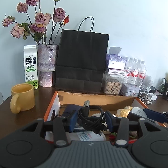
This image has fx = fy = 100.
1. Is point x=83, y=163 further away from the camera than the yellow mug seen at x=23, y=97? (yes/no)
no
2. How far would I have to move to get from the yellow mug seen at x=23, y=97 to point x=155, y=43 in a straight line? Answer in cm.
88 centimeters
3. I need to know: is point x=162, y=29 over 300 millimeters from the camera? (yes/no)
yes
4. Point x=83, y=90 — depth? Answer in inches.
23 inches
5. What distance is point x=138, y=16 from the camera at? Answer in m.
0.54 meters
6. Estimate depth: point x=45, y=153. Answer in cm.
5 centimeters
